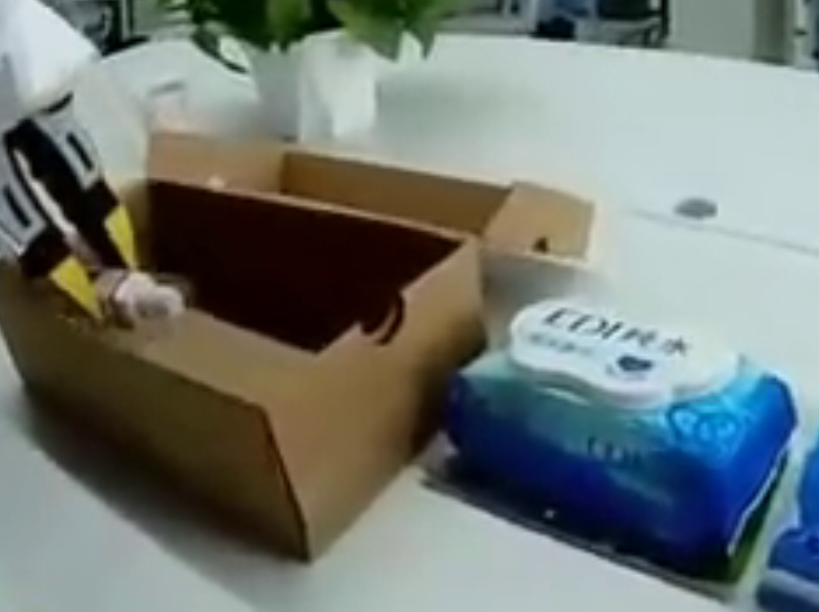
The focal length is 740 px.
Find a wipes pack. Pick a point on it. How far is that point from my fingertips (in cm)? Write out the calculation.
Where the fingertips would meet: at (532, 602), depth ≈ 12.8 cm
Wipes pack: at (635, 435), depth ≈ 28.9 cm
Forward = object depth - fingertip depth = 28.9 - 12.8 = 16.1 cm
Right of the fingertips ≈ 5.5 cm
Down from the fingertips ≈ -0.1 cm
Straight-line distance = √(forward² + right² + down²) = √(16.1² + 5.5² + (-0.1)²) = 17.0 cm
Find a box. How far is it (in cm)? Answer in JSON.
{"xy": [285, 400], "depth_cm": 27.4}
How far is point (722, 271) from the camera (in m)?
0.509
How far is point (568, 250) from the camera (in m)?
0.480
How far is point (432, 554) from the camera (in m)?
0.315
